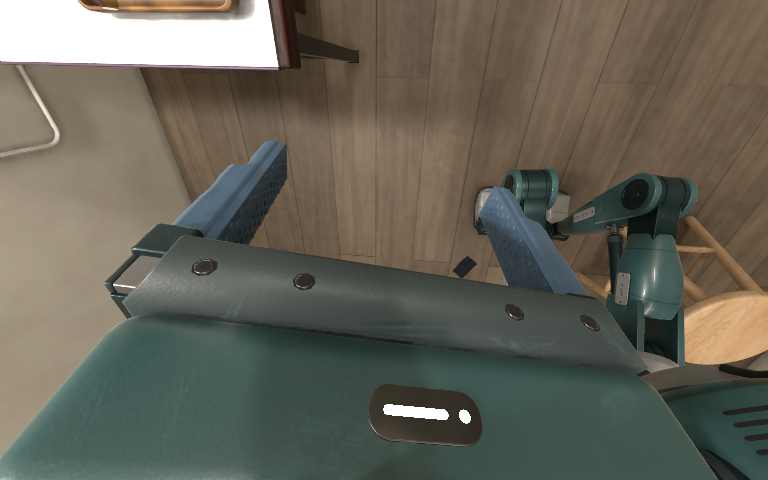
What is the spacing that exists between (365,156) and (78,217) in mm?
950

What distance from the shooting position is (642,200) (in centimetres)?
63.6

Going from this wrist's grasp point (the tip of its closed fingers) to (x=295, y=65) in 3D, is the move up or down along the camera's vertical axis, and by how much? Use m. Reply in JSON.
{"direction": "up", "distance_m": 0.154}

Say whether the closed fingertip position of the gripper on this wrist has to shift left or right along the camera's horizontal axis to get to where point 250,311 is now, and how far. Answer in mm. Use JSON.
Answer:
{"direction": "left", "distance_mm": 30}

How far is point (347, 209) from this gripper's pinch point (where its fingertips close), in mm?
1085

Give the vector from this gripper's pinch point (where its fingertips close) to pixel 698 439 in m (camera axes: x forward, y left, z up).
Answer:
(0.145, -0.336, -0.247)

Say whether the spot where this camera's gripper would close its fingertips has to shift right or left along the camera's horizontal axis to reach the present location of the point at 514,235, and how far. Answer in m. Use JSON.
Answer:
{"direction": "right", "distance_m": 0.055}

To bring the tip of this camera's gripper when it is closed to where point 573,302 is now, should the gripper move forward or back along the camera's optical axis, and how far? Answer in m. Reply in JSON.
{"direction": "back", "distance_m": 0.076}

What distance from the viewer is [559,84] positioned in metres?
0.890

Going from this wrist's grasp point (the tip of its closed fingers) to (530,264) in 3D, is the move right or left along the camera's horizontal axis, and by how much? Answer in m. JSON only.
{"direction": "right", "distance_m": 0.055}

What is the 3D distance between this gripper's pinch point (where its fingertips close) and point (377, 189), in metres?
1.018

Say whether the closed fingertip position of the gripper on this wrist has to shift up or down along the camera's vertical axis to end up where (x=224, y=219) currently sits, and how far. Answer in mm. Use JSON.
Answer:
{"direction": "down", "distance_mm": 25}

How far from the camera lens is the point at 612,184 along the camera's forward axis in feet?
3.394

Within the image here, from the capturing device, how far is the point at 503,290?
7.1 cm

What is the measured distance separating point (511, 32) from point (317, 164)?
794mm

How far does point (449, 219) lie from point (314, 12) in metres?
0.871

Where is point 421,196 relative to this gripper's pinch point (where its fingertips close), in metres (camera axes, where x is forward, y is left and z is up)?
(0.996, -0.154, 0.151)

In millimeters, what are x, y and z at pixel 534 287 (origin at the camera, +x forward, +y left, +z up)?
(105, -58, -18)

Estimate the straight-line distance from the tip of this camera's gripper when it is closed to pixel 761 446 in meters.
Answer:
0.450

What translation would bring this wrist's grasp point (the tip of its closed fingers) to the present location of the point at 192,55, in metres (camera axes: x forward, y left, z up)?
(0.137, 0.205, 0.162)
